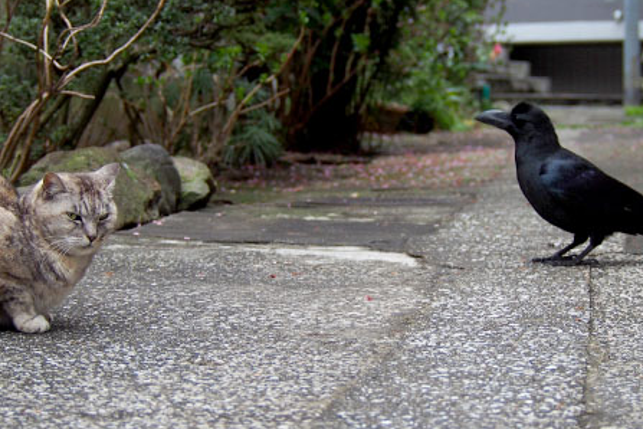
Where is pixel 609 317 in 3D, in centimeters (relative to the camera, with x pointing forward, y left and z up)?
(325, -92, -33)

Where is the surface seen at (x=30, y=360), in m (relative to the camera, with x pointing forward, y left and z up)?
(2.73, 0.78, -0.39)

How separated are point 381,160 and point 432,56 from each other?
4573 mm

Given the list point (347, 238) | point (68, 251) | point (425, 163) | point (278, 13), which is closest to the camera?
point (68, 251)

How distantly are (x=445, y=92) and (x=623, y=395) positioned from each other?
1356 cm

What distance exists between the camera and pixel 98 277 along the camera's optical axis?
4079mm

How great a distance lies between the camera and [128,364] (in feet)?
8.91

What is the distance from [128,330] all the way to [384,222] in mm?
2717

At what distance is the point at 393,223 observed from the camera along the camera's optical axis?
559 centimetres

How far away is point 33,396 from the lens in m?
2.41

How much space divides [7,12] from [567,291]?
130 inches

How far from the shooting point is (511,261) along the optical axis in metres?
4.39

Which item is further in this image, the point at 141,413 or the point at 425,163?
the point at 425,163

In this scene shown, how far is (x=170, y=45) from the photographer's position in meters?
6.37

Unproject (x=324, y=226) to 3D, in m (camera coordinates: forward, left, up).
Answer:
(5.50, -0.02, -0.07)

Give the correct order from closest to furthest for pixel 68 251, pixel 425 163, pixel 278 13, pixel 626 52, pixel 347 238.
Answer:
1. pixel 68 251
2. pixel 347 238
3. pixel 278 13
4. pixel 425 163
5. pixel 626 52

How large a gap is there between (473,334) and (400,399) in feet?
2.26

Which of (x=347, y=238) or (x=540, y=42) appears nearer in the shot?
(x=347, y=238)

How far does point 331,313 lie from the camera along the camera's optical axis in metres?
3.38

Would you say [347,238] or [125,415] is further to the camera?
[347,238]

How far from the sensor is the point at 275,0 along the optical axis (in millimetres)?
7426

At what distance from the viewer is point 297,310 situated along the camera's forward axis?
11.2 feet

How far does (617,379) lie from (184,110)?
5.13 meters
